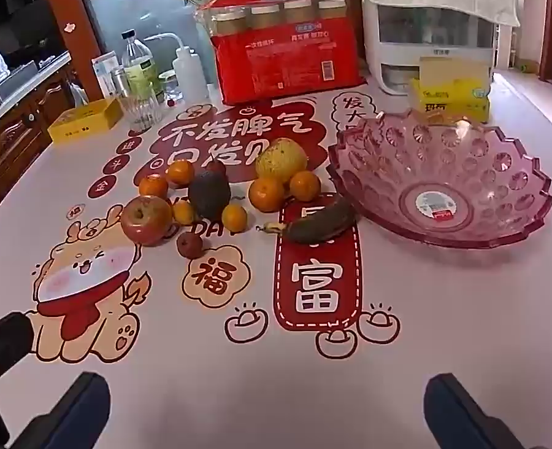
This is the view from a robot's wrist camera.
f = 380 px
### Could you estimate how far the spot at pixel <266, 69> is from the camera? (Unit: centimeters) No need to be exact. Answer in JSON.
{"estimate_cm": 70}

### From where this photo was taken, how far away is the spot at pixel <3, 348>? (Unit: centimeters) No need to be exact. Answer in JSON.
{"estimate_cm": 11}

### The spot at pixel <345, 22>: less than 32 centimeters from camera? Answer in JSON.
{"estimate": false}

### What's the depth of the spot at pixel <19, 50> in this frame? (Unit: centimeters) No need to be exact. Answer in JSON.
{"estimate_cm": 176}

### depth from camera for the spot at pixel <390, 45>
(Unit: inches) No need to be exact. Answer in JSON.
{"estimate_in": 24}

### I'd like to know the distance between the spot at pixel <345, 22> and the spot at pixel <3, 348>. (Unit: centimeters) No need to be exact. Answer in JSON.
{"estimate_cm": 75}

